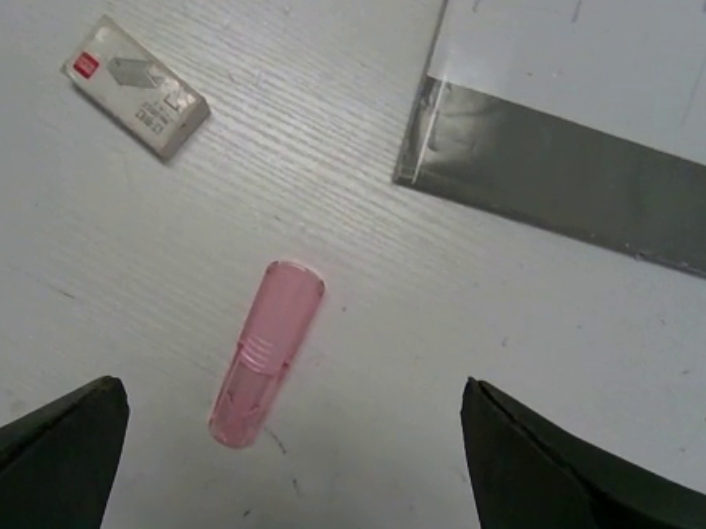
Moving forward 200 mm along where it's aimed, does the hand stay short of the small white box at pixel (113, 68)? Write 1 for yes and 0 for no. 0
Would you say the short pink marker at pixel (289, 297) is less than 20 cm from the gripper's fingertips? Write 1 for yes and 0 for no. 1
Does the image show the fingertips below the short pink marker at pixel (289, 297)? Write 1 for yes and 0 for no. 1
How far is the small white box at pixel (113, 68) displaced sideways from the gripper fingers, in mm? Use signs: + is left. +80
